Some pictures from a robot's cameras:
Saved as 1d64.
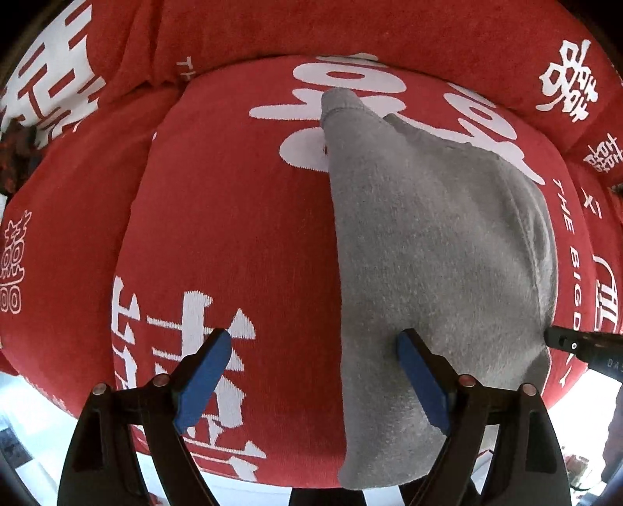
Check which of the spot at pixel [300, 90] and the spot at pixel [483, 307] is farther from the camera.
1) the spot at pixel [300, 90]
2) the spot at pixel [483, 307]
1)
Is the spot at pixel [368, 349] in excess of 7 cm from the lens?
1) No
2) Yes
2)
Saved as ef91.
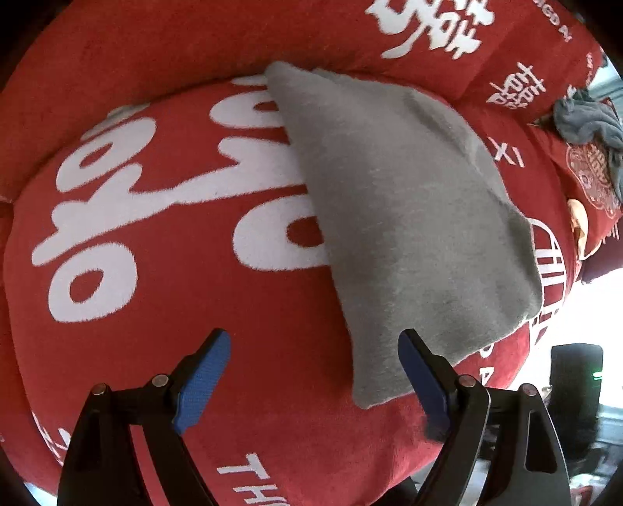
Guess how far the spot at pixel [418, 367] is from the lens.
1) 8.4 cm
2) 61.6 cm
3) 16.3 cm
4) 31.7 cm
1)
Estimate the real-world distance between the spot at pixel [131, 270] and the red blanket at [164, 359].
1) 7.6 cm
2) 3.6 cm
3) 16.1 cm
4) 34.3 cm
1)
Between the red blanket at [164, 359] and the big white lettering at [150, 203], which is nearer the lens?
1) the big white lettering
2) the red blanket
2)
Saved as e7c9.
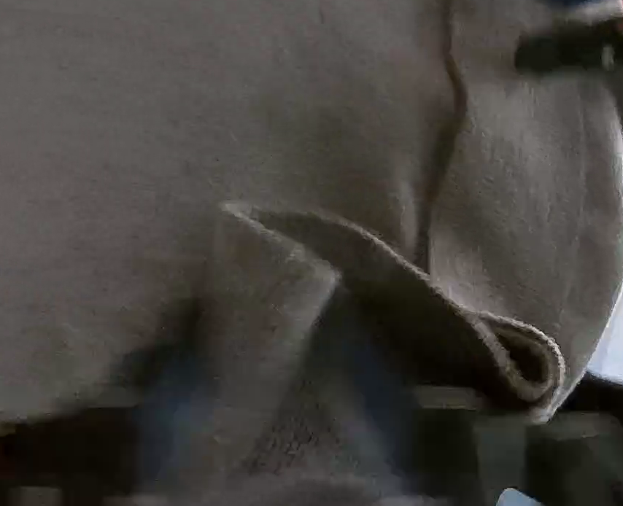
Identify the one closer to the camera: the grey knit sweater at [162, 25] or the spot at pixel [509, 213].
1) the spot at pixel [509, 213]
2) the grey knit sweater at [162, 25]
2)
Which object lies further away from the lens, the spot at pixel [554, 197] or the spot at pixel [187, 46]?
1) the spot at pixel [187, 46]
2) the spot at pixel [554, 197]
2)
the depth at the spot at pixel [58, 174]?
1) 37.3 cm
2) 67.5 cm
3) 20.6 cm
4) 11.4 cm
4)
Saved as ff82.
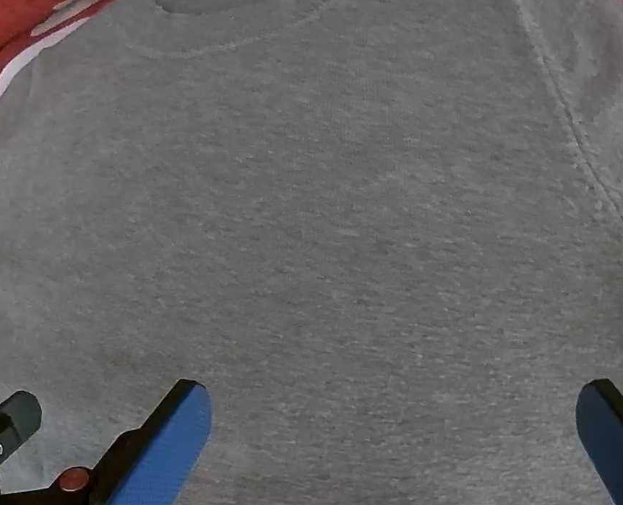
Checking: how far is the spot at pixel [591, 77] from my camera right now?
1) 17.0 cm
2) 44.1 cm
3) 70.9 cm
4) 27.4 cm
1)
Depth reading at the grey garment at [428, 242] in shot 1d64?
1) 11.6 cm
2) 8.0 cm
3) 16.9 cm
1)
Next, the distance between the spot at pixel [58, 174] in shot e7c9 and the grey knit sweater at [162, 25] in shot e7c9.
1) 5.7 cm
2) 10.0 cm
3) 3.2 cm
1)
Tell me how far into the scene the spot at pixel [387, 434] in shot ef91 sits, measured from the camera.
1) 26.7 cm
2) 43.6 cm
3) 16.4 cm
3)
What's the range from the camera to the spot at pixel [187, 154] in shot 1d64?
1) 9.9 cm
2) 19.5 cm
2)
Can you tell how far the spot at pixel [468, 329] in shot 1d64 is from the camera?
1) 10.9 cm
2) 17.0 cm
1)
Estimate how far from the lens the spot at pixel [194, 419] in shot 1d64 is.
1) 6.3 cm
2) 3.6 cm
1)
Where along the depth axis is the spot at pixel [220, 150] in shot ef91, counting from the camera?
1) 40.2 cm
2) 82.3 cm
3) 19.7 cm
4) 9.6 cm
3)
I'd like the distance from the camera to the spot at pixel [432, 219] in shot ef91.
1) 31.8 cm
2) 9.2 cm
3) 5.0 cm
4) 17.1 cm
4)
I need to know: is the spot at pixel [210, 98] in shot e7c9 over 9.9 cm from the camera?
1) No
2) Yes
2)
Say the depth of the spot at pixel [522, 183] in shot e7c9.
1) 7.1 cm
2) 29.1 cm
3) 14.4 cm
3)
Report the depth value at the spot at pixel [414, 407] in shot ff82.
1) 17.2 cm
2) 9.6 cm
1)
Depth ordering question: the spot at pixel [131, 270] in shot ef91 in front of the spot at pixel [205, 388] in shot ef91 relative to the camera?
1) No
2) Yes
1)
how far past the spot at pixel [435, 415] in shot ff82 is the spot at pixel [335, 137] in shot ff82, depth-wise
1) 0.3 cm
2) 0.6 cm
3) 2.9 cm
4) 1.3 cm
3)
